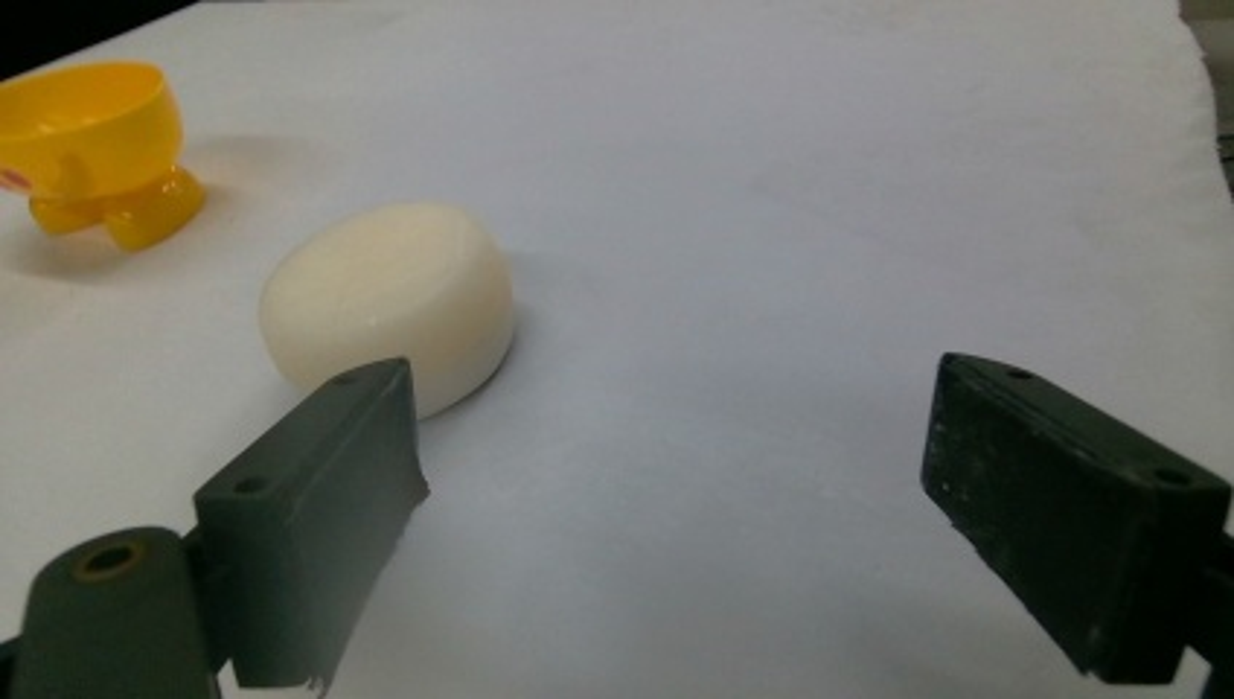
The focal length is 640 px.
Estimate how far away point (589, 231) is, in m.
0.226
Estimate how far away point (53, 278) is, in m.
0.269
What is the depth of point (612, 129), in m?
0.279
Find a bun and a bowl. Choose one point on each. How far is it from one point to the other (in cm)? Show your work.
Bun: pixel (391, 304), depth ≈ 15.7 cm
Bowl: pixel (91, 144), depth ≈ 24.4 cm
Gap in the image plane ≈ 16.3 cm
Depth gap = 24.4 - 15.7 = 8.7 cm
Distance = √(gap in the image plane² + depth gap²) = √(16.3² + 8.7²) = 18.5 cm
